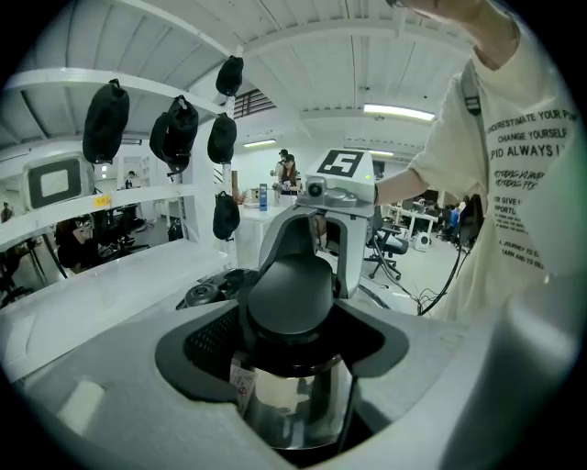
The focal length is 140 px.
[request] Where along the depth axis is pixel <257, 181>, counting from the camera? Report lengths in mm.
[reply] 4642 mm from the camera.
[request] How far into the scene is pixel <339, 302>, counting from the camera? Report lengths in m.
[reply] 0.081 m.
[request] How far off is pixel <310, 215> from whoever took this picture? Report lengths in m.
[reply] Somewhere near 0.162 m.
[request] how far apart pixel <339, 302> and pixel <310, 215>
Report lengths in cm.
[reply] ~10.5 cm
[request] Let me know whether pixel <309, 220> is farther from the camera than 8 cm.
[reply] yes
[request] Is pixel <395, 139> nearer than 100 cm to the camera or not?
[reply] no
